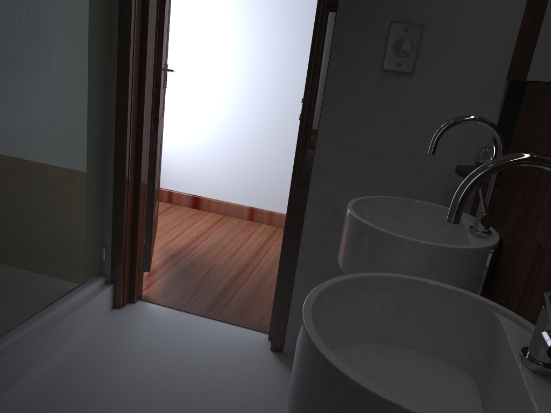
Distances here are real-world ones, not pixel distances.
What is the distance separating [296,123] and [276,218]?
2.41ft

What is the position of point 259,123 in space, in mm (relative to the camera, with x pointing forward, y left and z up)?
(3507, 121, 611)

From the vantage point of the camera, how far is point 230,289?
8.57 feet

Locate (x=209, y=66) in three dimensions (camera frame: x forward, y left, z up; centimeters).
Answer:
(349, 48, 102)

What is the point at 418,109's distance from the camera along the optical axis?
171 centimetres

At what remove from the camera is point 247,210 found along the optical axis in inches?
145

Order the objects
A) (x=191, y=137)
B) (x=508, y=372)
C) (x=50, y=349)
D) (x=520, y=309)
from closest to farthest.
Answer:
(x=508, y=372) < (x=520, y=309) < (x=50, y=349) < (x=191, y=137)

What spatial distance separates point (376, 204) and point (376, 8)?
70cm

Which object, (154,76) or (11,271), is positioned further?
(154,76)

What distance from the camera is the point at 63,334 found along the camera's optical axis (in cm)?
194

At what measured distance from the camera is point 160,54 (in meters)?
2.08

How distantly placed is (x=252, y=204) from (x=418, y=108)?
2.13 meters

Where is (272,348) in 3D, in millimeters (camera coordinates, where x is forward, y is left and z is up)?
(2124, 16, -634)

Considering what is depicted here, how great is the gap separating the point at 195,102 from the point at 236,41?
55cm

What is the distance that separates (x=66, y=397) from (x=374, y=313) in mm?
1285

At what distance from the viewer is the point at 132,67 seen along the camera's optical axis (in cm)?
197

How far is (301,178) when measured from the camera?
1.89 metres

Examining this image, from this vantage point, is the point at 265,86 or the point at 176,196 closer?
the point at 265,86

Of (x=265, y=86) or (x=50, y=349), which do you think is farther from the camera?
(x=265, y=86)

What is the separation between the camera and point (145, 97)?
2049 millimetres

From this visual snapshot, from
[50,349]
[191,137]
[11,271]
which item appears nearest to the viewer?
[11,271]

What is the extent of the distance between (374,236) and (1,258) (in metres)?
1.25

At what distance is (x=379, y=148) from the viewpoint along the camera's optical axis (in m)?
1.78
